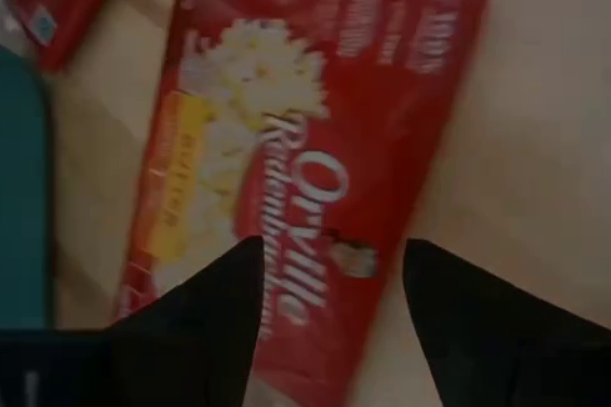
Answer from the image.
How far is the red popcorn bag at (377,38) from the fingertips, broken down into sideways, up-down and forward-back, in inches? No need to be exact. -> 0 inches right, 2 inches up, 1 inch forward
